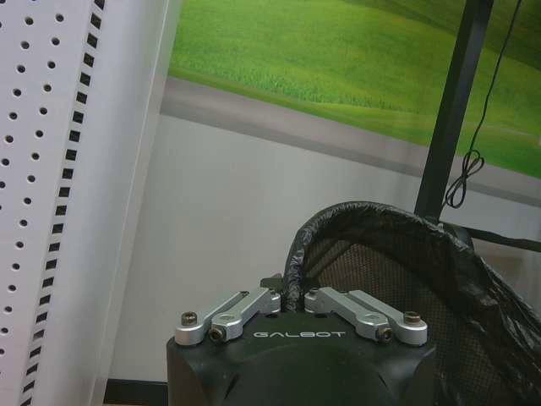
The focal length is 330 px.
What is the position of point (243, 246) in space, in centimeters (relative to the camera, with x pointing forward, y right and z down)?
(81.3, -7.0, 9.6)

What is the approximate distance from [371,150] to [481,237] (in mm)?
331

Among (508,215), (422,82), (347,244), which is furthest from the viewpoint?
(508,215)

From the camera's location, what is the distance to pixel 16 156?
9.14 inches

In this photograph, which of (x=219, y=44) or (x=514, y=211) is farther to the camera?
(x=514, y=211)

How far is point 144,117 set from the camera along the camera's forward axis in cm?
36.1

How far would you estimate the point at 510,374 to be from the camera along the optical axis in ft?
0.87

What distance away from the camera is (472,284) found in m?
0.28

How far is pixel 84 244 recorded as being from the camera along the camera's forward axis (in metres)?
0.26

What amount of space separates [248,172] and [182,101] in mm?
218

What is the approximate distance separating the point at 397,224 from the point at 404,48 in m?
0.74

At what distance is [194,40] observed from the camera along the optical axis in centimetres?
73.4

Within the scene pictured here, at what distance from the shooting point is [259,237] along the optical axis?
820 millimetres

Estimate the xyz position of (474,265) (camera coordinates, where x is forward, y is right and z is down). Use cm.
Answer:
(28.2, 17.3, 5.0)

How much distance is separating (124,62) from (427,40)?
2.830 ft

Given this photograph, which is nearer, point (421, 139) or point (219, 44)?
point (219, 44)

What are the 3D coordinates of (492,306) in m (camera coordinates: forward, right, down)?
(0.274, 0.183, 0.083)

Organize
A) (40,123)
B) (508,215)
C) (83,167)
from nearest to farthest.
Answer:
(40,123)
(83,167)
(508,215)

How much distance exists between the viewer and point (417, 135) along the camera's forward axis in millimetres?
889

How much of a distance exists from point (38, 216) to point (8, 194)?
0.02 metres

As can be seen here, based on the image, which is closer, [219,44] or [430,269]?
[430,269]

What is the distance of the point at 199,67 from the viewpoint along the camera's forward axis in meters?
0.74

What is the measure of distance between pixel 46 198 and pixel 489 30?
1.11 meters
